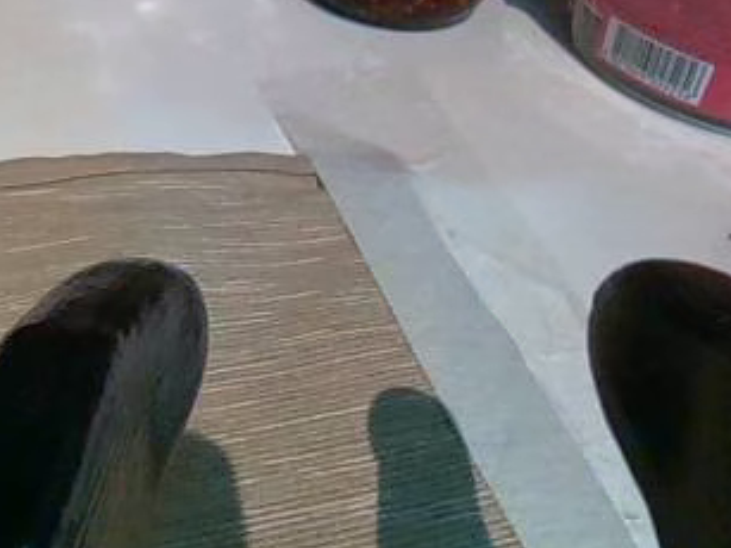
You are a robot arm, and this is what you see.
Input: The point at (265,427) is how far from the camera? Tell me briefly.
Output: Roughly 16.3 cm.
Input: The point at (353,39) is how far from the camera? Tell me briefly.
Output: Roughly 28.0 cm.
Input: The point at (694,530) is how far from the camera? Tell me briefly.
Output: Roughly 8.4 cm.
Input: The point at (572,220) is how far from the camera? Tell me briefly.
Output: Roughly 22.9 cm.
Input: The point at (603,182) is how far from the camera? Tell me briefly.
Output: Roughly 24.5 cm.
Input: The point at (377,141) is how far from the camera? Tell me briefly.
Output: Roughly 23.9 cm.
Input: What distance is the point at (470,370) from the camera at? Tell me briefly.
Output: Looks like 18.3 cm.
